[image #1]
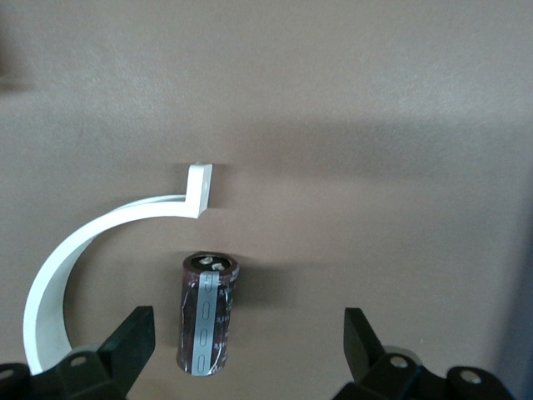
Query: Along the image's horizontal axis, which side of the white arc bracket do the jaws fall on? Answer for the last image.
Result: Right
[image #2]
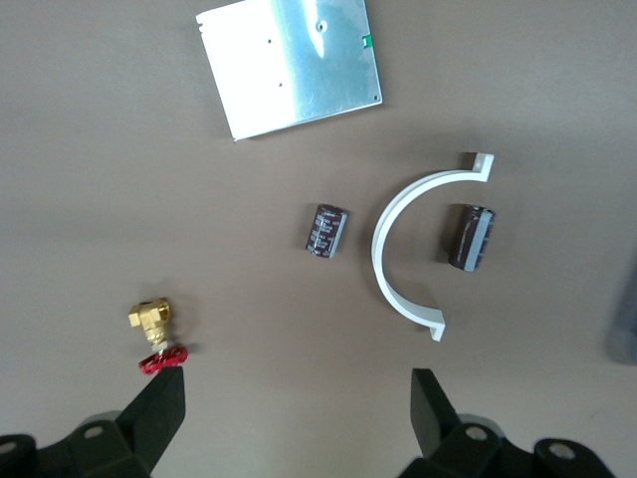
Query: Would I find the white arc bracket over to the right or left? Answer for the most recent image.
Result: Right
